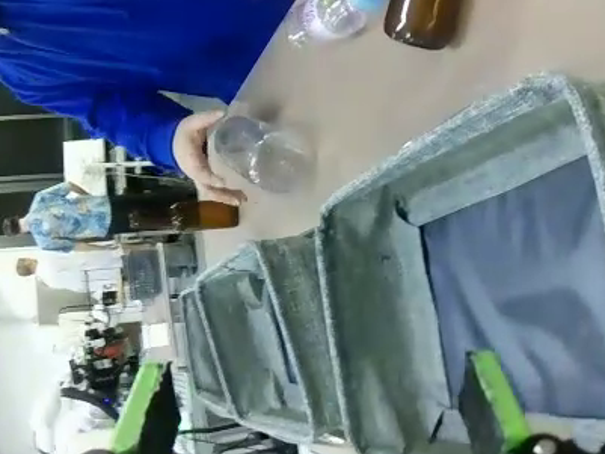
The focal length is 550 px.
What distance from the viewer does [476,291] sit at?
402mm

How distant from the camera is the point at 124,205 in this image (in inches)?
185.18

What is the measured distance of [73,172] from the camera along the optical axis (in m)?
4.938

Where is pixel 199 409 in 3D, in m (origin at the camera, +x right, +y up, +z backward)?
(-0.461, -0.821, -2.322)

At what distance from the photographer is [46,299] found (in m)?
4.877

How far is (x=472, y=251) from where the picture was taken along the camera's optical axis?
0.401 metres

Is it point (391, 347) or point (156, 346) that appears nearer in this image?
point (391, 347)

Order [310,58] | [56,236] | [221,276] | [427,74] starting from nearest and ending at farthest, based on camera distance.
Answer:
[427,74], [310,58], [221,276], [56,236]

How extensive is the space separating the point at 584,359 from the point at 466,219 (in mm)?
144

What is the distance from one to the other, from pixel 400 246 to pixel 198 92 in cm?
61.2

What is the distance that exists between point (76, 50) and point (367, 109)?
506mm

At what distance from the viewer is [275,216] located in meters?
0.813

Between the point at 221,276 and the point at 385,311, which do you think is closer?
the point at 385,311

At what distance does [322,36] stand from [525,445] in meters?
0.484

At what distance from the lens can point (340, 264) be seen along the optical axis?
1.527 feet

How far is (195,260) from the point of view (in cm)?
565.9

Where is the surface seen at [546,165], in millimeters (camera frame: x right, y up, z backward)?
(155, 39, -319)

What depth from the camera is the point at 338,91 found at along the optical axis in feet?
1.948

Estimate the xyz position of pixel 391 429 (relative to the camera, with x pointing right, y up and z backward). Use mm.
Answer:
(75, -172, -436)

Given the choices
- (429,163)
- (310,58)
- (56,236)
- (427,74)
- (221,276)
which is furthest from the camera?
(56,236)

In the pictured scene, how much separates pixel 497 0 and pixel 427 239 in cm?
20.4

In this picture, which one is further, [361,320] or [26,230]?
[26,230]

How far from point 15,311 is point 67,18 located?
200.86 inches
